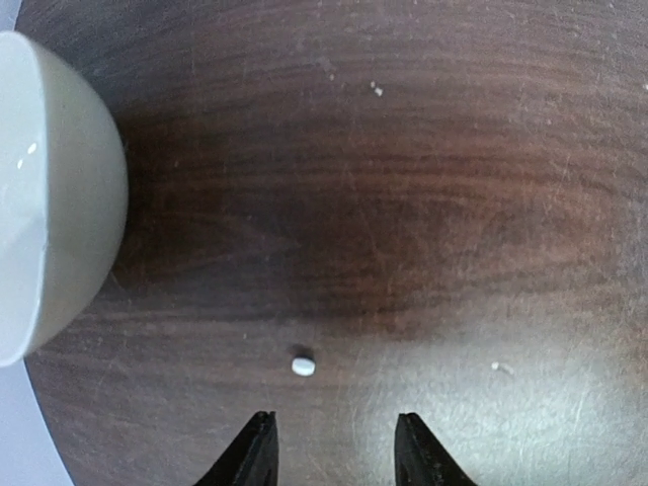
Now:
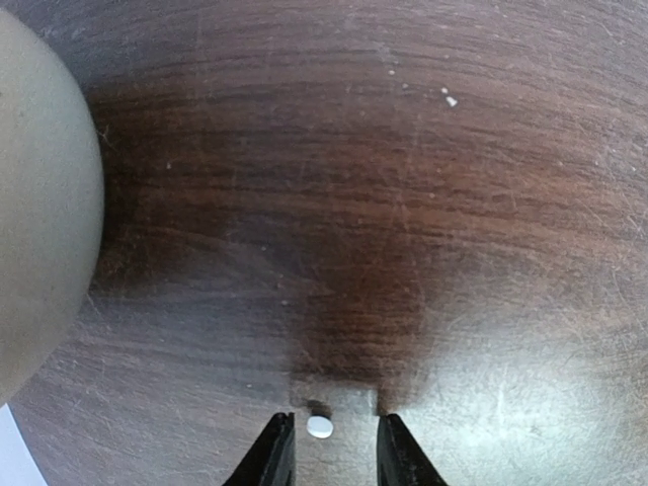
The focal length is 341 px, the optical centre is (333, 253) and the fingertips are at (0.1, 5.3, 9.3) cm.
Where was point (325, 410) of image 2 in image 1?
[307, 352]
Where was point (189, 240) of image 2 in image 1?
[194, 218]
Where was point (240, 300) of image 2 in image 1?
[233, 261]
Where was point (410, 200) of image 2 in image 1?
[354, 168]
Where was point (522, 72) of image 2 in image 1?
[435, 60]
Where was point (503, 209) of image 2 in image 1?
[430, 166]
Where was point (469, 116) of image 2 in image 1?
[393, 100]
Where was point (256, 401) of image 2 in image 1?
[251, 350]
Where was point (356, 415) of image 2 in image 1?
[334, 354]
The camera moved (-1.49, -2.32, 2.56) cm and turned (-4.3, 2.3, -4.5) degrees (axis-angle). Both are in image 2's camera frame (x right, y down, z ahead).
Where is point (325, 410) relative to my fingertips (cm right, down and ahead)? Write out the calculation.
Match in image 1: (307, 352)
Lens distortion: small
With the camera's turn undone = (307, 352) rotated by (4.3, -2.3, 4.5) degrees = (287, 322)
Parallax in y = 322 - 410 = -88 px
Pixels from centre = 322 - 253 = 69 px
Depth = (focal length * move down - pixels from centre * move ahead) / parallax = (341 * (-2.32) - 69 * 2.56) / (-88) = (-791.12 - 176.64) / (-88) = -967.76 / (-88) = 11.0 cm
Right of the camera: about -0.3 cm
Down from the camera: about 5.4 cm
Offset = (right, down, depth) - fingertips = (-0.3, 5.4, 11.0) - (0.1, 5.3, 9.3) = (-0.4, 0.1, 1.7) cm
Would the fingertips close on that exact spot? maybe
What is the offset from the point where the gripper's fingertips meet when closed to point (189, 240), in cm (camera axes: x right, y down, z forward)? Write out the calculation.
Match in image 1: (194, 218)
Lens distortion: small
With the camera's turn undone = (194, 218) rotated by (4.3, -2.3, 4.5) degrees = (180, 179)
Parallax in y = 179 - 240 = -61 px
Pixels from centre = 179 - 253 = -74 px
Depth = (focal length * move down - pixels from centre * move ahead) / parallax = (341 * (-2.32) - (-74) * 2.56) / (-61) = (-791.12 - (-189.44)) / (-61) = -601.68 / (-61) = 9.9 cm
Right of the camera: about -4.4 cm
Down from the camera: about -0.4 cm
Offset = (right, down, depth) - fingertips = (-4.4, -0.4, 9.9) - (0.1, 5.3, 9.3) = (-4.5, -5.7, 0.6) cm
Would the fingertips close on that exact spot? no
